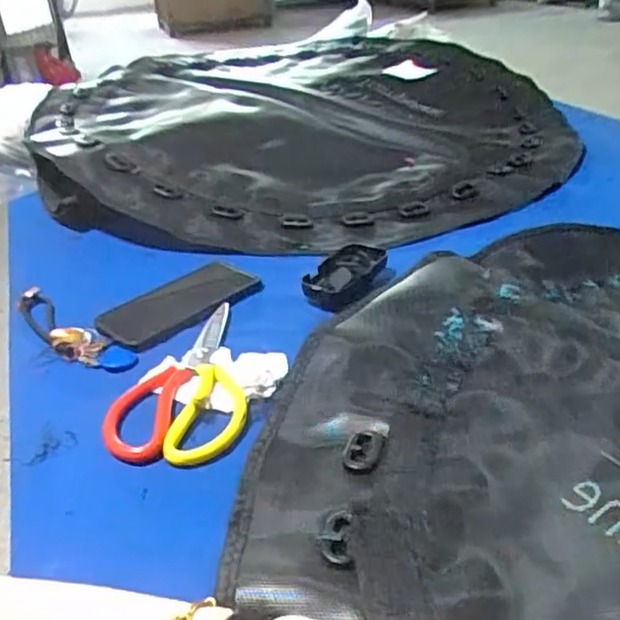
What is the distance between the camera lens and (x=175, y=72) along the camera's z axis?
132.3 centimetres

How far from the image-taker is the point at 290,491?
440 millimetres

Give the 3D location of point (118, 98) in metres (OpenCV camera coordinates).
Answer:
(-0.345, -0.381, 1.161)

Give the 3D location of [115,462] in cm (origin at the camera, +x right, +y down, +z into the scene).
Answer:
(-14.5, 11.4, 48.2)

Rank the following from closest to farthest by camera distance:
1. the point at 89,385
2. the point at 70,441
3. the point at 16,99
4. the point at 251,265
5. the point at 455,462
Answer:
1. the point at 455,462
2. the point at 70,441
3. the point at 89,385
4. the point at 251,265
5. the point at 16,99

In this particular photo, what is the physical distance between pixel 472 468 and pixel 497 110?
84.4cm

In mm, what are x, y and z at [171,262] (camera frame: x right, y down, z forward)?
(-171, -59, 798)

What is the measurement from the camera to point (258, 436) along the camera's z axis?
1.624 feet

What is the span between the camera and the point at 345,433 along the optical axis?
485mm

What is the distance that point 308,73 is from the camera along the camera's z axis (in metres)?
1.32

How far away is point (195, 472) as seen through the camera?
0.47m

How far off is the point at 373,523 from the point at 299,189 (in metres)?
0.57

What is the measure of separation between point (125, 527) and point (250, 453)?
100mm

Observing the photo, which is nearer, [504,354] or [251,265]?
[504,354]

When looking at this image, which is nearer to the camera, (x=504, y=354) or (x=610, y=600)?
(x=610, y=600)

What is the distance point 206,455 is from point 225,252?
0.34m

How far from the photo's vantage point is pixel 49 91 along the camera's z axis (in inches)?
45.28

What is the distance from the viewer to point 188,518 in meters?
0.44

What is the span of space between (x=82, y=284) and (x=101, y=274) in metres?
0.05

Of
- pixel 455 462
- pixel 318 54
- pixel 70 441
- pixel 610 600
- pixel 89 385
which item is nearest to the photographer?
pixel 610 600

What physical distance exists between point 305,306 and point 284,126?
498mm

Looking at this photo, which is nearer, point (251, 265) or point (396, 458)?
point (396, 458)

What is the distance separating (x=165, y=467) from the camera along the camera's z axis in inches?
18.71
